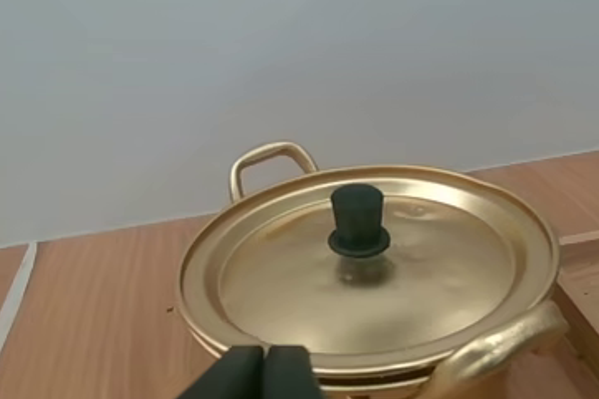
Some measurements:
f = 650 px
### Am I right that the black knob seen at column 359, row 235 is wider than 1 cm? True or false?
true

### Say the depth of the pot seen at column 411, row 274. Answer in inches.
10.8 in

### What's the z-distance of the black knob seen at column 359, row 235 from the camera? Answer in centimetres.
28.4 cm

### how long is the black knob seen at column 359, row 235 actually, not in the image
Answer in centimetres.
3.2 cm

